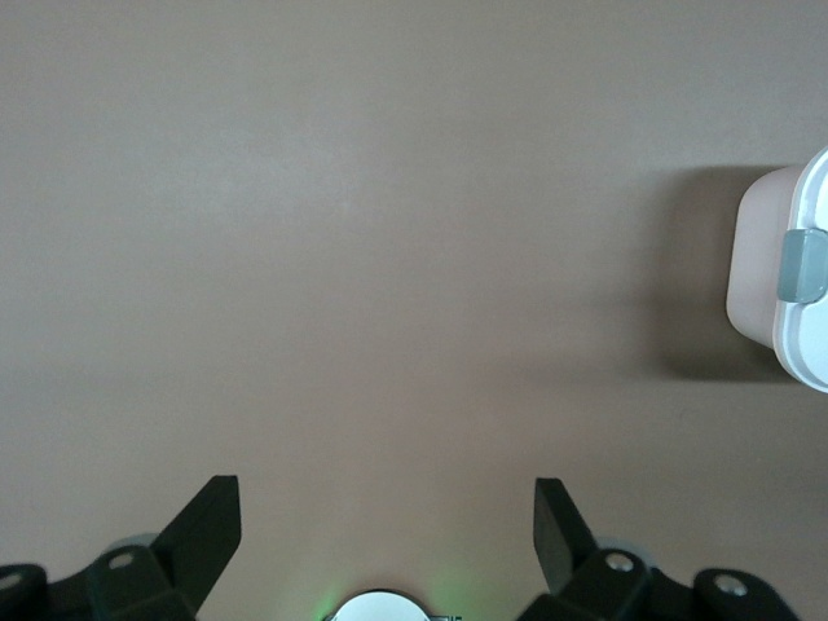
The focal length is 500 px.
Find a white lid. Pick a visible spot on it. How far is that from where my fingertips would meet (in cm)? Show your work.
Where the fingertips would meet: at (386, 505), depth ≈ 16.4 cm
White lid: at (800, 322), depth ≈ 45.1 cm
Ahead = object depth − fingertip depth = 45.1 − 16.4 = 28.7 cm
Right of the fingertips ≈ 35.7 cm
Down from the fingertips ≈ -5.6 cm
Distance = √(ahead² + right² + down²) = √(28.7² + 35.7² + (-5.6)²) = 46.1 cm
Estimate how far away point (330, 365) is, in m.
0.64
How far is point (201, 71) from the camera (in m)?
0.58
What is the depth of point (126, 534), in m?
0.69
